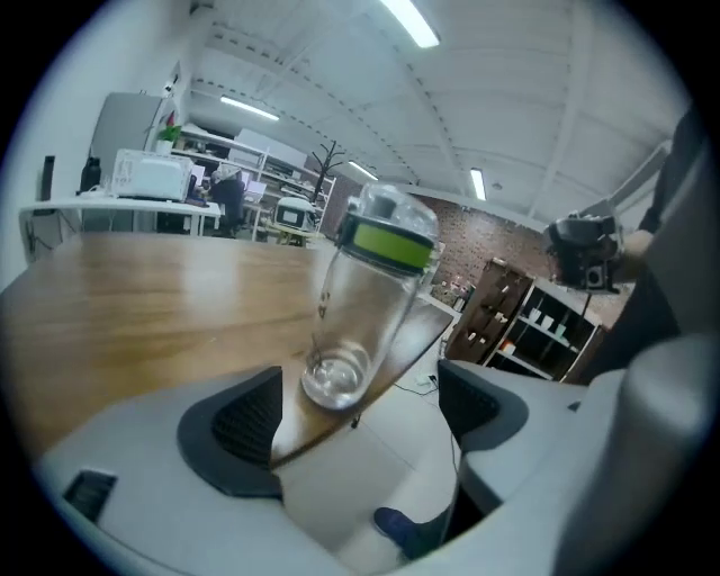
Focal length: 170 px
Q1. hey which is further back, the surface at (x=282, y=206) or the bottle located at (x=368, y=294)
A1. the surface at (x=282, y=206)

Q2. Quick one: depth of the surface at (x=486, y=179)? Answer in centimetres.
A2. 273.8 centimetres

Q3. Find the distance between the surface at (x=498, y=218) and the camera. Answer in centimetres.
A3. 330.9 centimetres

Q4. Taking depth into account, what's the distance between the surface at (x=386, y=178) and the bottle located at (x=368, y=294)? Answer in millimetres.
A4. 5776 millimetres

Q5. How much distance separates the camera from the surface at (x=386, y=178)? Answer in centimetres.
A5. 473.5 centimetres

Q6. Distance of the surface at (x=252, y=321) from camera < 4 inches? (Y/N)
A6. N

